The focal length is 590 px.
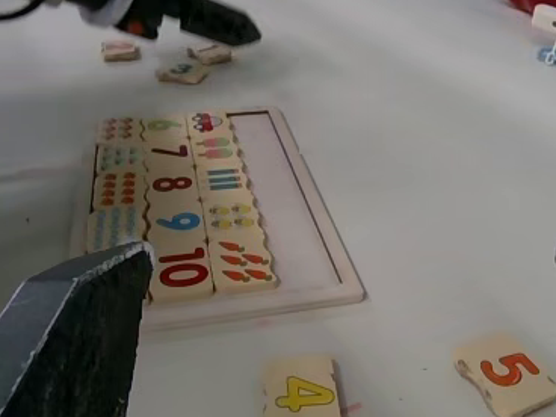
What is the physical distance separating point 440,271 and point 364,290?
40mm

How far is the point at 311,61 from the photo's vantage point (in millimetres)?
492

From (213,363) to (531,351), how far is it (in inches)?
5.03

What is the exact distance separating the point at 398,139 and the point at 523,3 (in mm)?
335

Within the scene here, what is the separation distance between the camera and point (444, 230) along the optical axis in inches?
11.83

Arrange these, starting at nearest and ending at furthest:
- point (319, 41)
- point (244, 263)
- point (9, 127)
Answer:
point (244, 263), point (9, 127), point (319, 41)

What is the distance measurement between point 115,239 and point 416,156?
0.611 feet

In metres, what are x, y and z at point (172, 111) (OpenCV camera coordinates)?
(-0.073, -0.067, 0.412)

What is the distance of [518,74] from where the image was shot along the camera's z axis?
47.4 cm

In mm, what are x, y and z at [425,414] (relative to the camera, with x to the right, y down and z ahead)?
(53, 75, 209)

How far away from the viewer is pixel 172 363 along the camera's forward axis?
9.00 inches

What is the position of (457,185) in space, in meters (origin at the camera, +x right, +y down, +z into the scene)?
(0.103, -0.013, 0.336)

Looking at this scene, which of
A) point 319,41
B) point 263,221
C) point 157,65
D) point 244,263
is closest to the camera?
point 244,263

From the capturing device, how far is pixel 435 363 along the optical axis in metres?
0.228

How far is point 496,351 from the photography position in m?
0.230

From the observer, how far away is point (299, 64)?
485 mm

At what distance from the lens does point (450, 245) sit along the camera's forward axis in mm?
290

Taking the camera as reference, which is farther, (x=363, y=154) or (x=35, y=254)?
(x=363, y=154)

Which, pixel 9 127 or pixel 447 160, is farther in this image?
pixel 9 127

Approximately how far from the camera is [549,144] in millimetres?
375

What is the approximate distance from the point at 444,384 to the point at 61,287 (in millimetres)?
181

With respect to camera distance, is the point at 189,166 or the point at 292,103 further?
the point at 292,103

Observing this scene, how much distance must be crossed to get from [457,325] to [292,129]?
0.190 m
